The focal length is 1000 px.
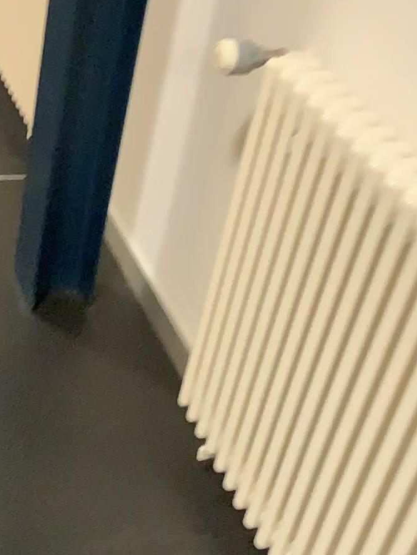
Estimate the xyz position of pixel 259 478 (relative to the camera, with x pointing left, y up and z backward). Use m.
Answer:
(-0.09, -0.36, -1.78)

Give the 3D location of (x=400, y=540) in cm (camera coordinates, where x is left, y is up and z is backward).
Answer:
(-26, -36, -140)

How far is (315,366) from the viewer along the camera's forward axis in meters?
1.57

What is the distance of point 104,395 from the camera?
2.12m

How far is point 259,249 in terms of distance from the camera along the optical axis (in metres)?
1.71

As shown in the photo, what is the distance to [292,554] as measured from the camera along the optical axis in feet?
5.53

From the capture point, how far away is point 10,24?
3.04m

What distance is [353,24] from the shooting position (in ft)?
5.30

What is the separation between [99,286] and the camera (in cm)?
245

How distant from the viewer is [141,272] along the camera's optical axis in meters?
2.44

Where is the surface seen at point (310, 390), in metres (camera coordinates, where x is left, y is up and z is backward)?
(-0.16, -0.18, -1.59)

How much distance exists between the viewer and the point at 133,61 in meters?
2.26
